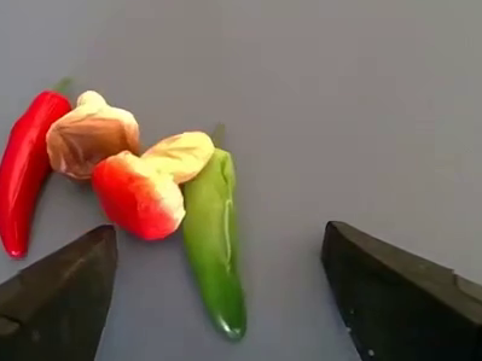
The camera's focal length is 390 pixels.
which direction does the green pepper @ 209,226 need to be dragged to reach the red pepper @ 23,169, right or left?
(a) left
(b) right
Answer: a
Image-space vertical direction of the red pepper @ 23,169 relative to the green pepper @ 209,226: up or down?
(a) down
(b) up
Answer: b
